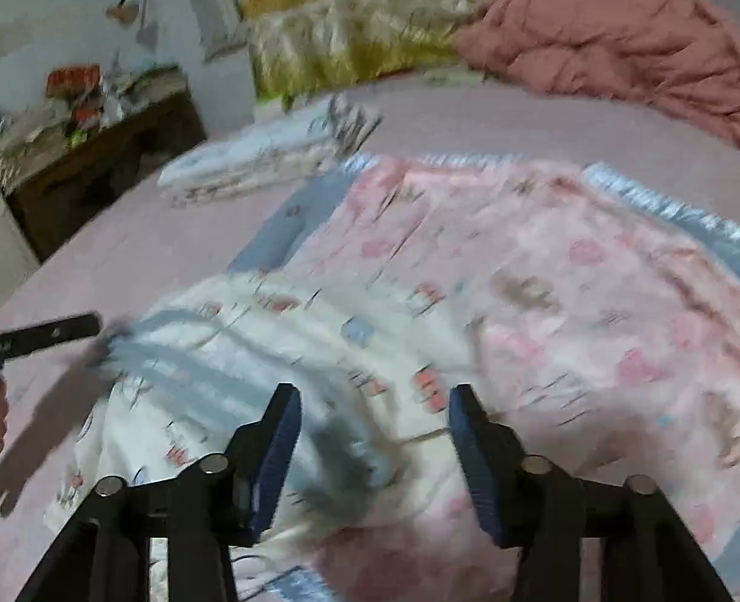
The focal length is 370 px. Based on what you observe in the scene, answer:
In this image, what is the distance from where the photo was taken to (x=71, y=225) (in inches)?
47.98

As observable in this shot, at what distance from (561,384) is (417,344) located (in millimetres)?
80

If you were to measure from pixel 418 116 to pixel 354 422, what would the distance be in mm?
624

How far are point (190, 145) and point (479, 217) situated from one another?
159.6 cm

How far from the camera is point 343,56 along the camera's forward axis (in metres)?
1.00

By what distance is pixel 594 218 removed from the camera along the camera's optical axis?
0.865 feet

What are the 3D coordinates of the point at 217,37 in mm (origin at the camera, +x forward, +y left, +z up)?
(1247, 681, 1158)

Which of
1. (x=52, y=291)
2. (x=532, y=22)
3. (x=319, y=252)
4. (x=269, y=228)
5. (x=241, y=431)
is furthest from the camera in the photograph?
(x=532, y=22)

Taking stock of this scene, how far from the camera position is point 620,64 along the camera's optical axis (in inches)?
20.54

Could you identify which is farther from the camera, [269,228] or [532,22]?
[532,22]

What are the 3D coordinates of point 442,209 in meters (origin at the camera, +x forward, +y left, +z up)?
(0.346, -0.070, 0.087)

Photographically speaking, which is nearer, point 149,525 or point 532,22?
point 149,525

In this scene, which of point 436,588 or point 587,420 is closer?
point 436,588

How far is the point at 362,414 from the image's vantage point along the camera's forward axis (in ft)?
0.54

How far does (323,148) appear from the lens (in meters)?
0.49

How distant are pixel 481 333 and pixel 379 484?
10.5 centimetres

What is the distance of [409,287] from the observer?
23.8 cm

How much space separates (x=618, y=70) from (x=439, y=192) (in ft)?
1.92

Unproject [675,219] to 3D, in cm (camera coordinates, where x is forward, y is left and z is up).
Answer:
(24.8, -27.6, 7.2)

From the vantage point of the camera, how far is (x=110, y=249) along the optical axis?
52.5cm

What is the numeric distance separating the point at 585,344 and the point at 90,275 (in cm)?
63.7

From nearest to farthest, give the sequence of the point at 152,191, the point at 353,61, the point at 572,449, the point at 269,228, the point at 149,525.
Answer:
the point at 149,525 < the point at 572,449 < the point at 269,228 < the point at 152,191 < the point at 353,61

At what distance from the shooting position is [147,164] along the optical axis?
1.22 metres
